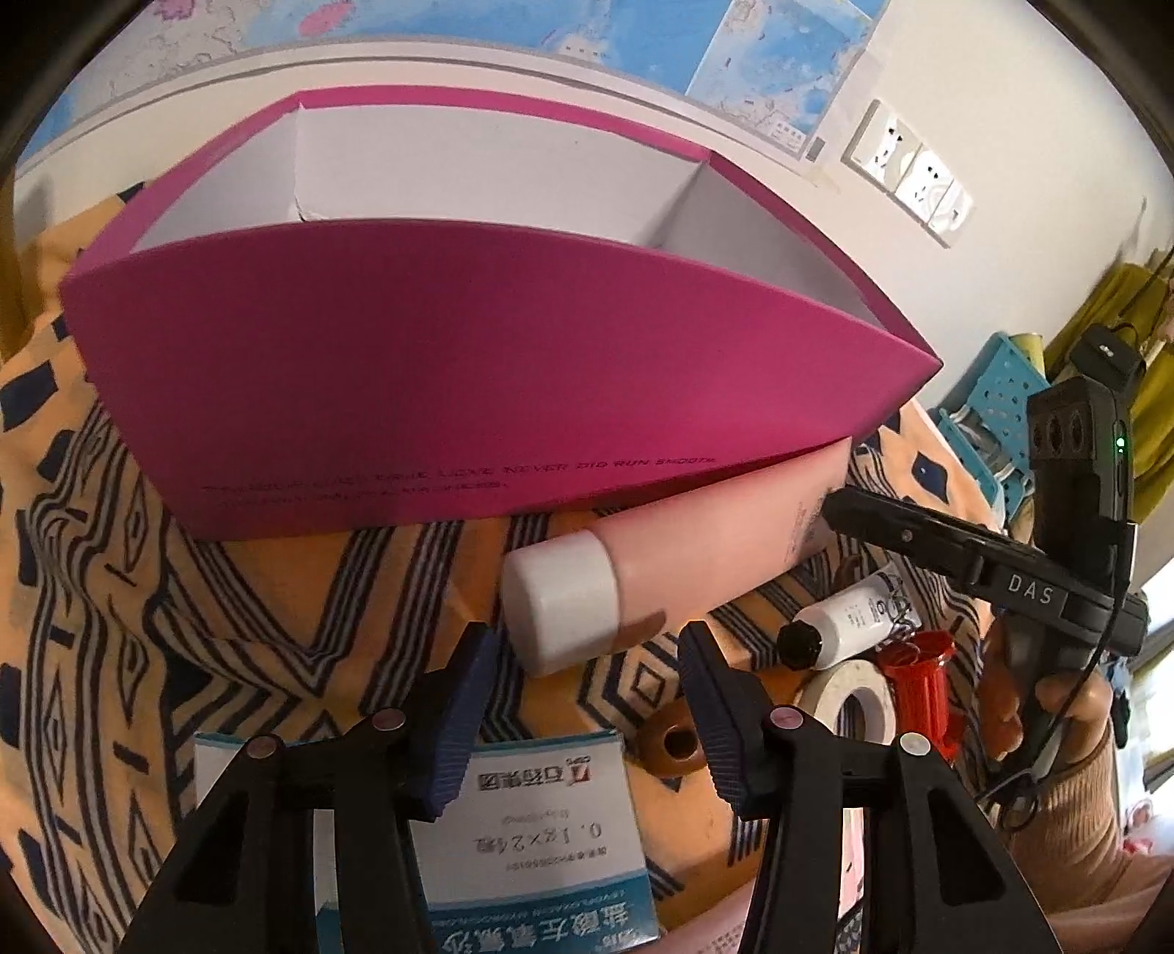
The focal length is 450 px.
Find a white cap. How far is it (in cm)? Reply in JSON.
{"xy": [560, 594], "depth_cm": 11.0}
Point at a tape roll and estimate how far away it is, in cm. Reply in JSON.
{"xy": [853, 677], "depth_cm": 14.4}
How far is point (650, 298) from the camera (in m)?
0.09
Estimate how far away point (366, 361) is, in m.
0.08
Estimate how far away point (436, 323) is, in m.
0.08
